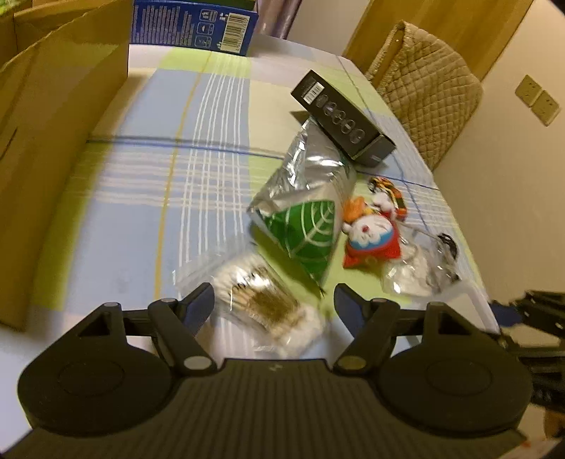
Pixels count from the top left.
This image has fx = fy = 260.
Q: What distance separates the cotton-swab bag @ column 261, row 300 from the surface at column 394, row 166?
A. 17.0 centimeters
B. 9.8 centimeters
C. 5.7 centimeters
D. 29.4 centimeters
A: D. 29.4 centimeters
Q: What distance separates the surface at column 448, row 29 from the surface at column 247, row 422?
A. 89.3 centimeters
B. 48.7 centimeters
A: A. 89.3 centimeters
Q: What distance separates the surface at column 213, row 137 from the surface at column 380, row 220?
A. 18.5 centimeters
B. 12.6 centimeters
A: A. 18.5 centimeters
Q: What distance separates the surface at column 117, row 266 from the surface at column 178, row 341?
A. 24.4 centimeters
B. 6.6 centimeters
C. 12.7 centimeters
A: C. 12.7 centimeters
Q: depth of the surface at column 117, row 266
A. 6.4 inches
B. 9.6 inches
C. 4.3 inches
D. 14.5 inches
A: A. 6.4 inches
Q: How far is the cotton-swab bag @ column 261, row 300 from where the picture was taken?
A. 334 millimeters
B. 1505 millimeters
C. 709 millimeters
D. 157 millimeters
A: D. 157 millimeters
